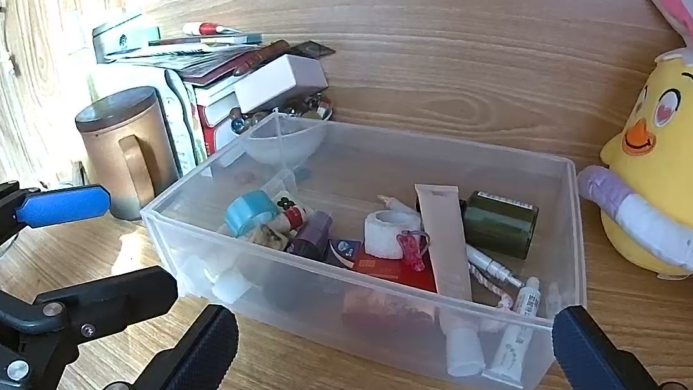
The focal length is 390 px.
Numbering them 1 and 2 from the left in this photo, which gets number 1, the dark green bottle at <499, 224> or the yellow plush chick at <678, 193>?
the dark green bottle
If the dark green bottle at <499, 224> is going to bump into the yellow plush chick by moving sideways, it has to move which way in the picture, left or right?
right
